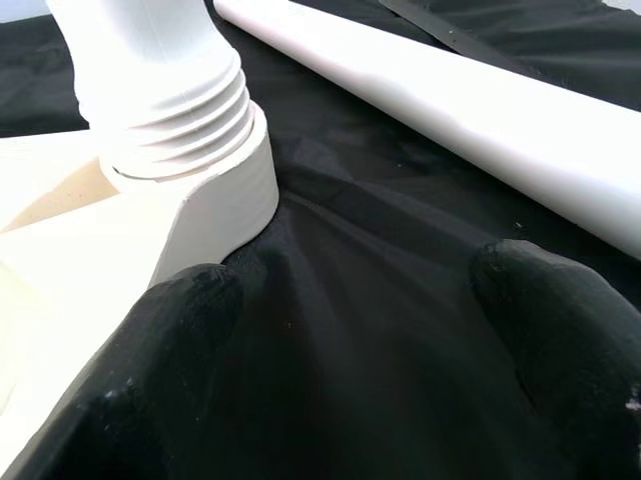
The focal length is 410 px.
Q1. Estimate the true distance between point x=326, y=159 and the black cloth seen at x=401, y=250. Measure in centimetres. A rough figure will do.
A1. roughly 6 cm

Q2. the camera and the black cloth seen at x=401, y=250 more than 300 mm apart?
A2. no

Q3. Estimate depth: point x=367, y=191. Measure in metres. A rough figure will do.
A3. The depth is 0.16 m.

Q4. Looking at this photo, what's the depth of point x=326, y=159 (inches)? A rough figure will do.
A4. 7 in or so.

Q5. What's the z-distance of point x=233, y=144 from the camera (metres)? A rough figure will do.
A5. Approximately 0.13 m.

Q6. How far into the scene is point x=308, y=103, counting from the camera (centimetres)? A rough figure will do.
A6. Close to 22 cm.

